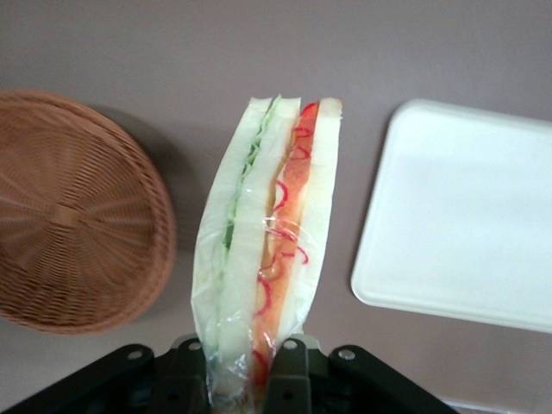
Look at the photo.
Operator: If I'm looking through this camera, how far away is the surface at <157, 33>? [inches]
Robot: Its depth is about 14.9 inches.
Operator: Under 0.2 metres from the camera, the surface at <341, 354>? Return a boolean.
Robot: True
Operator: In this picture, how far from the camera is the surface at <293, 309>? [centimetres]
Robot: I'd estimate 11.9 centimetres.
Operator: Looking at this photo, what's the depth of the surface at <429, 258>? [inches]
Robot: Maybe 17.6 inches.
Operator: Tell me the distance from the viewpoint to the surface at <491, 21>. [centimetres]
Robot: Close to 37.1 centimetres.
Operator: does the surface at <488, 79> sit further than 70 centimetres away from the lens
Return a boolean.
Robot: False
